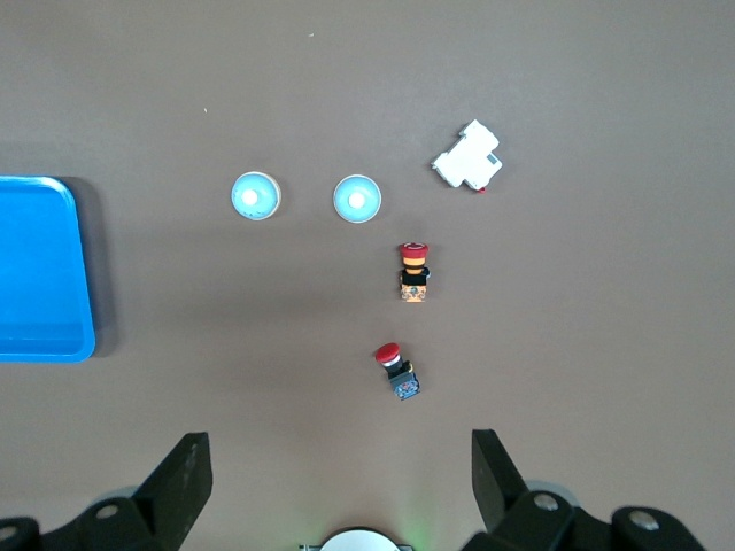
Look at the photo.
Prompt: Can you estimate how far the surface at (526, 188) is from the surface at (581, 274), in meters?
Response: 0.148 m or so.

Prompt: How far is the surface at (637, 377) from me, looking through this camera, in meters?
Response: Its depth is about 0.662 m.

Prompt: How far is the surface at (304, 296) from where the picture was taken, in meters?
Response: That's 0.640 m.

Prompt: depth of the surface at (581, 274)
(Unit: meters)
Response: 0.625 m, roughly.

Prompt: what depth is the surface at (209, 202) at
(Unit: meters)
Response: The camera is 0.609 m from the surface at (209, 202).

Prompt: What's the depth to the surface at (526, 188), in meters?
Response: It's 0.597 m away.

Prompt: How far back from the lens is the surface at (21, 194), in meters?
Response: About 0.606 m from the camera.

